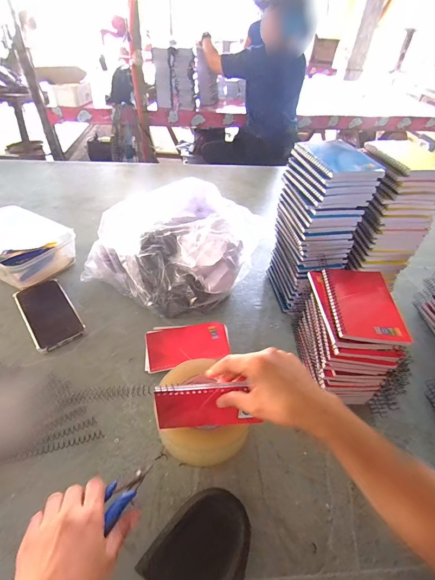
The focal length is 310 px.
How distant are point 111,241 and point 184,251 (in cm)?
16.4

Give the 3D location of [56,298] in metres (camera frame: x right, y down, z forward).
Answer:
(-0.312, 0.016, 0.599)

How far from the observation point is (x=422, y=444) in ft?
1.438

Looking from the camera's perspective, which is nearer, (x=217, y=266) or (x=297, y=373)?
(x=297, y=373)

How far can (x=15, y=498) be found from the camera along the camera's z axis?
0.363 meters

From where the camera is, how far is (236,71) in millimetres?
1772

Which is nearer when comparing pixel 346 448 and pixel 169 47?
pixel 346 448

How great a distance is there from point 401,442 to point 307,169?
1.389 feet

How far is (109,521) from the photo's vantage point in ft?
1.010

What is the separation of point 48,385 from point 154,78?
1866 millimetres

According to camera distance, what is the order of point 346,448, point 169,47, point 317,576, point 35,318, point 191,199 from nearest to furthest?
point 346,448, point 317,576, point 35,318, point 191,199, point 169,47

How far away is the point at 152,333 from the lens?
0.545 metres

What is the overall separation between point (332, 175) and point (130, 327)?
1.357ft

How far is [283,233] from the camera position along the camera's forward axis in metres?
0.582

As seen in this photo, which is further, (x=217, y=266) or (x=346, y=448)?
(x=217, y=266)

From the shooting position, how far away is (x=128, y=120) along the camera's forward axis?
1.724 m

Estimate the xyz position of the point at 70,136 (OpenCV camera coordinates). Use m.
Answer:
(-1.115, -1.164, 2.333)

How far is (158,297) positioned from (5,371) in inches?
10.29

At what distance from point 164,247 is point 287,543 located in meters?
0.488

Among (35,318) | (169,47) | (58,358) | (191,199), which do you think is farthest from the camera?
(169,47)

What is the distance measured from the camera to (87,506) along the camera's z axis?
300 millimetres

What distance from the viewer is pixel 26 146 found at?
2.089 m

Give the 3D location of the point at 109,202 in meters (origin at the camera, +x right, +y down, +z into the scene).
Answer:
(-0.332, -0.269, 0.946)
